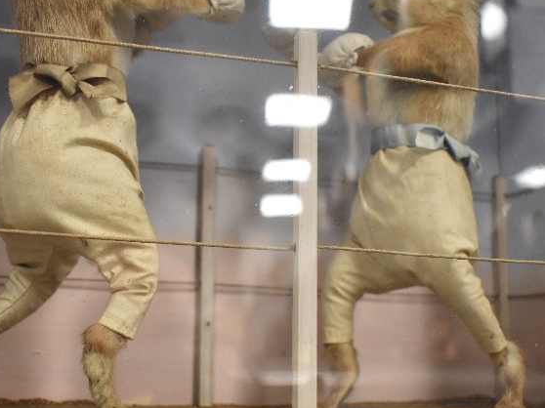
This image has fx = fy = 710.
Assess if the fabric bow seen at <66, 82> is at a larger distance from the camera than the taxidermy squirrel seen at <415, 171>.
no
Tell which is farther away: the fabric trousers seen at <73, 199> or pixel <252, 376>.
pixel <252, 376>
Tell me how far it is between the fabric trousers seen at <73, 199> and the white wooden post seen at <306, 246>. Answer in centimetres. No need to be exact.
9
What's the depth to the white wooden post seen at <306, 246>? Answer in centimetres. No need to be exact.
25
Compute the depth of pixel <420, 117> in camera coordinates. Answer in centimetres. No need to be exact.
33
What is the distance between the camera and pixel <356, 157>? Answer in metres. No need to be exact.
0.34
